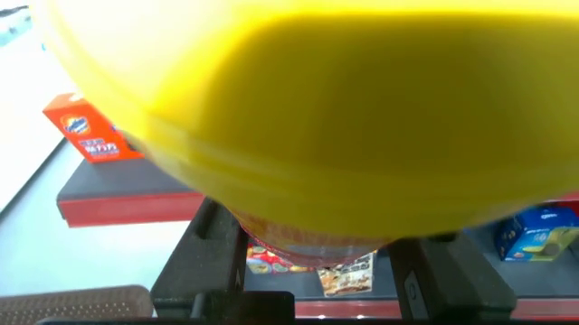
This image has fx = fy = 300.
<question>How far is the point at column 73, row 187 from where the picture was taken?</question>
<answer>~40.3 cm</answer>
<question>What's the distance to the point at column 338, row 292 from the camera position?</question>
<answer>~63.0 cm</answer>
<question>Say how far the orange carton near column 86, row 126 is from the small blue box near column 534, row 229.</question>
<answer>~76.4 cm</answer>
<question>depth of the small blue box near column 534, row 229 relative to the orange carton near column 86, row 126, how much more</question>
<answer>~14.8 cm</answer>
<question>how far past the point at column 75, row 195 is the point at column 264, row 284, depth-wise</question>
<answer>~28.6 cm</answer>
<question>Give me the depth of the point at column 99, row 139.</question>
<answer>~41.0 cm</answer>
